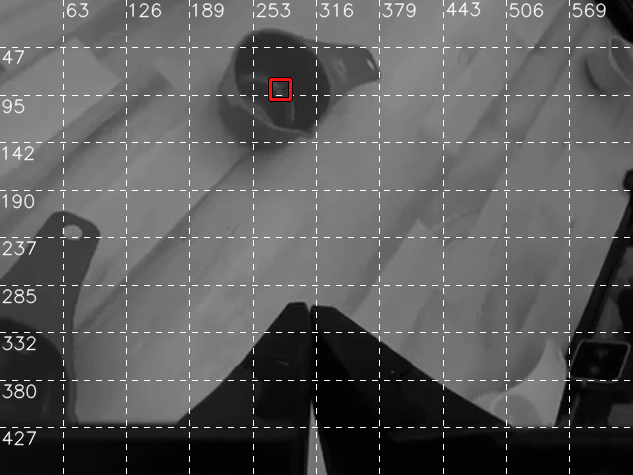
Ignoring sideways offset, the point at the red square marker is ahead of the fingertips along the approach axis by 302 millimetres.
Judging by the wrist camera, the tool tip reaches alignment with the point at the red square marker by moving up.
